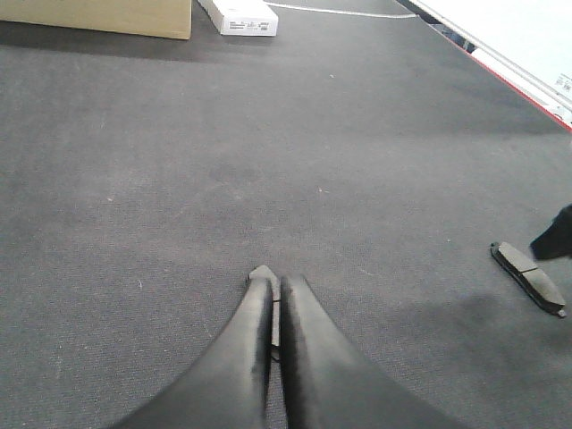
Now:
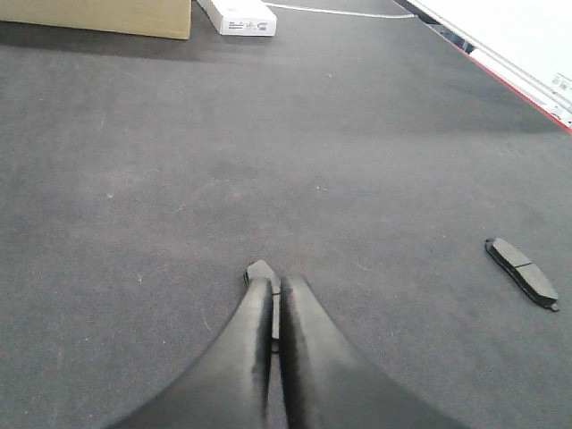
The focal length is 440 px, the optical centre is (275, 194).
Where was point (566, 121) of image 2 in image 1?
[568, 122]
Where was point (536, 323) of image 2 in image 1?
[543, 329]
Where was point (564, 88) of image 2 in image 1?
[567, 88]
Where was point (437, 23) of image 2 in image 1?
[439, 23]
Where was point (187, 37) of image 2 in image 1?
[187, 37]
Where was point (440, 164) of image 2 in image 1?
[443, 167]
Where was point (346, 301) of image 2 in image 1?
[350, 307]
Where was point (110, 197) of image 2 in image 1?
[110, 200]
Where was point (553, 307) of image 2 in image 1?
[560, 313]
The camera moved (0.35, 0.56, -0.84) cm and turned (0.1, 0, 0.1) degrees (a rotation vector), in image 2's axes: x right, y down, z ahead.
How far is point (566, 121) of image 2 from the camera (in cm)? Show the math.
In image 1: (568, 122)
Lens distortion: small
Without the rotation = (568, 122) rotated by (-0.1, 0, -0.1) degrees = (568, 122)
Parallax in x = 568 - 566 = 2 px, too small to triangulate
Depth ≈ 96.8 cm
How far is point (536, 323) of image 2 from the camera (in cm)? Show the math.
In image 1: (543, 329)
Lens distortion: small
Without the rotation = (543, 329) rotated by (-0.1, 0, -0.1) degrees = (543, 329)
Parallax in x = 543 - 536 = 7 px, too small to triangulate
Depth ≈ 49.5 cm
